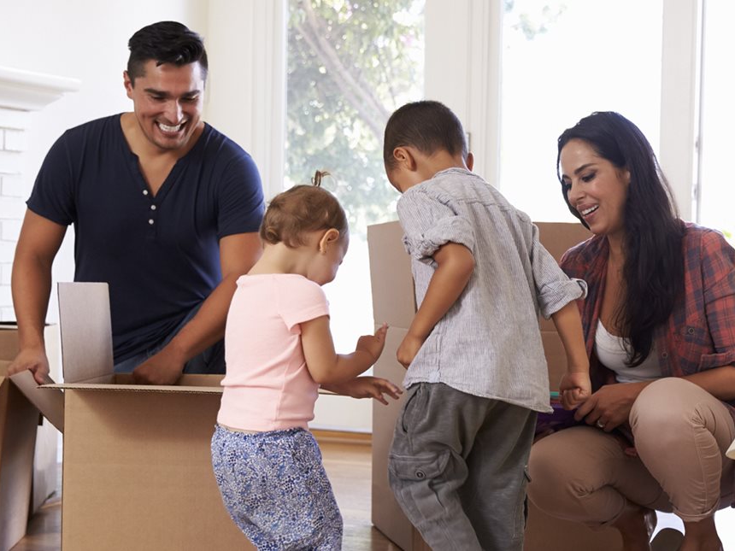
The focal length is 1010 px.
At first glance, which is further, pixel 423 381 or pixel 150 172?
pixel 150 172

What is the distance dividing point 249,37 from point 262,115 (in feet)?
0.99

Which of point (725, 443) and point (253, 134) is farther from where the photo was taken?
point (253, 134)

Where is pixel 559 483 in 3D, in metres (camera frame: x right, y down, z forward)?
(0.34, 0.37, 1.78)

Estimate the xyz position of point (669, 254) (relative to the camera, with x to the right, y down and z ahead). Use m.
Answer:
(0.57, -0.04, 1.86)

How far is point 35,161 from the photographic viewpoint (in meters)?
3.22

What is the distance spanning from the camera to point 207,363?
2.06 metres

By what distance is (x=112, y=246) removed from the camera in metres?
2.08

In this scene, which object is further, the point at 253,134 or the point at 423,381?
the point at 253,134

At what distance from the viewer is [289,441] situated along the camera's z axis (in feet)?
4.91

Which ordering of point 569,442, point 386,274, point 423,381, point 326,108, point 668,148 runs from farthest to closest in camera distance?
point 326,108 → point 668,148 → point 386,274 → point 569,442 → point 423,381

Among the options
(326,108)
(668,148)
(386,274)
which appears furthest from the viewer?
(326,108)

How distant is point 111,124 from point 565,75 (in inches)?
71.7

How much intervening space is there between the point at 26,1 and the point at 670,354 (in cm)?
229

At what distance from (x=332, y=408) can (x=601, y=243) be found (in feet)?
6.25

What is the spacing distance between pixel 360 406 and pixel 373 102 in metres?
1.11

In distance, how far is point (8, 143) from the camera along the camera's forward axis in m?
3.11

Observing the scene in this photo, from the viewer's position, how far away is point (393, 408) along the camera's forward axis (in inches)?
87.7

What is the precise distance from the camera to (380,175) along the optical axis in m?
3.73

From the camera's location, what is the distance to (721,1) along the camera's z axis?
3571mm

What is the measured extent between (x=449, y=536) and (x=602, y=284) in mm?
687

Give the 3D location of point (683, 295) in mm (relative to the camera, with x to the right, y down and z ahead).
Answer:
(594, 37, 1855)

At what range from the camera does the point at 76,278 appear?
2134mm
